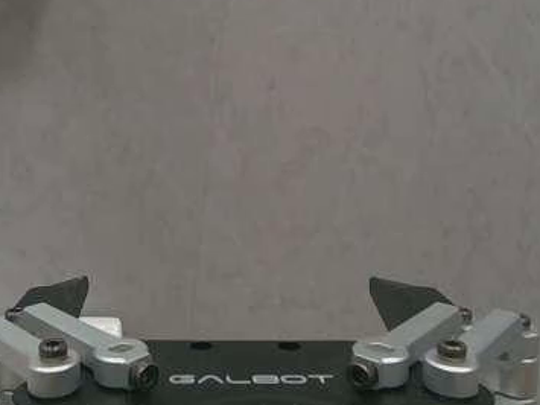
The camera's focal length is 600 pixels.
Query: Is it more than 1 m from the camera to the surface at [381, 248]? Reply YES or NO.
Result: NO.
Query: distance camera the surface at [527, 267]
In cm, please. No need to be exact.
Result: The camera is 78 cm from the surface at [527, 267].
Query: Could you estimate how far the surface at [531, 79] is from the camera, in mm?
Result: Estimated at 714 mm.
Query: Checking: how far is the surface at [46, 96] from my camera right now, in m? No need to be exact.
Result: I'd say 0.55 m.
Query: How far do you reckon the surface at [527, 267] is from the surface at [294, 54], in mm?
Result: About 407 mm.
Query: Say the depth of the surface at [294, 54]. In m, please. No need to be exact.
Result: The surface at [294, 54] sits about 0.62 m away.
